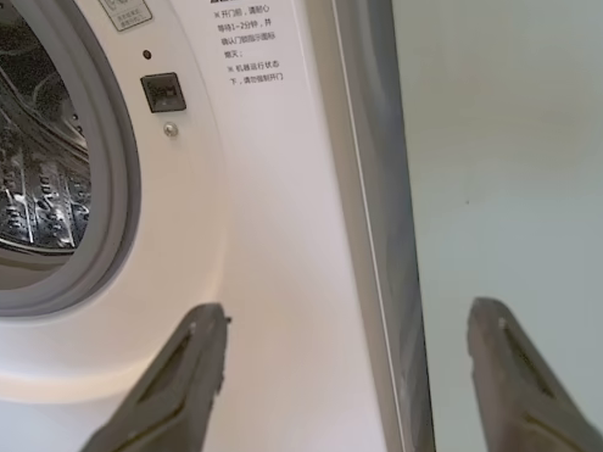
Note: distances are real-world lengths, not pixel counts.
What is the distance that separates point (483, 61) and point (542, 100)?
1.47 inches

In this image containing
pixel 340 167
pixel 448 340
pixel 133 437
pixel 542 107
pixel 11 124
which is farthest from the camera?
pixel 11 124

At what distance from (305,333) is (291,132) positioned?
15.3cm

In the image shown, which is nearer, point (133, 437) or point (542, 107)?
point (133, 437)

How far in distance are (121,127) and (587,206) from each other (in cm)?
28.5

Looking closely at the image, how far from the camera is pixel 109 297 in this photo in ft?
1.539

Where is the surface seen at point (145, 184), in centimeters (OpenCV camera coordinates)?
(-10.3, -2.6, 40.1)

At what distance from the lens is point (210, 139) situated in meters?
0.365

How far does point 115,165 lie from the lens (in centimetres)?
39.5

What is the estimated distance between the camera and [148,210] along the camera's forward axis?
0.413m

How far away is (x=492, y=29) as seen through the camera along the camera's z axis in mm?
284

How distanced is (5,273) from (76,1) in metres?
0.276

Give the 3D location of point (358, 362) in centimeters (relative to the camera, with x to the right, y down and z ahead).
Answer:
(4.0, 9.8, 42.0)

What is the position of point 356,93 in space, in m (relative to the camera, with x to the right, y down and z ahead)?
(0.030, -0.071, 0.322)

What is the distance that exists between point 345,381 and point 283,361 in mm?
48

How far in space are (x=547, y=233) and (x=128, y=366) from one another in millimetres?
348

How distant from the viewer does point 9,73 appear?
29.65 inches

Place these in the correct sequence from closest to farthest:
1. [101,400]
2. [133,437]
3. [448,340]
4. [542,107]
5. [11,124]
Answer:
[133,437]
[542,107]
[448,340]
[101,400]
[11,124]

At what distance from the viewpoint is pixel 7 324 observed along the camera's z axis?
1.693 ft

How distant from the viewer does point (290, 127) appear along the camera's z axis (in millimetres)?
330

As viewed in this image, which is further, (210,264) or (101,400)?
(101,400)

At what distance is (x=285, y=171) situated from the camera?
1.137 feet

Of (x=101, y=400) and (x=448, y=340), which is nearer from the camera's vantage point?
(x=448, y=340)
